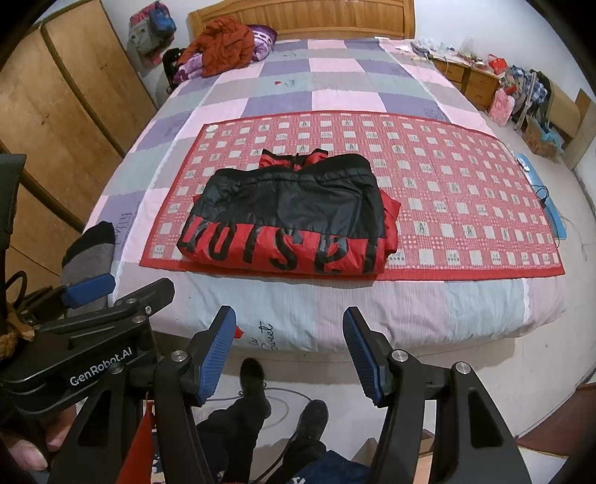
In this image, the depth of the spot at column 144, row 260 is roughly 60.3 cm.
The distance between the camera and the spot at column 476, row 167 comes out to 58.7 cm.
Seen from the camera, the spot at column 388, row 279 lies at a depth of 48.0 cm.
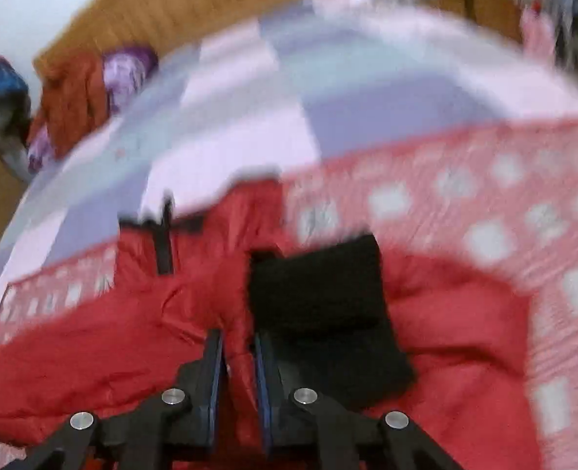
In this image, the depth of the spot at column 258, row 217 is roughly 26.4 cm.
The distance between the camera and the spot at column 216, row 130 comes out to 54.8 cm.
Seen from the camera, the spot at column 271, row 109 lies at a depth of 52.7 cm.
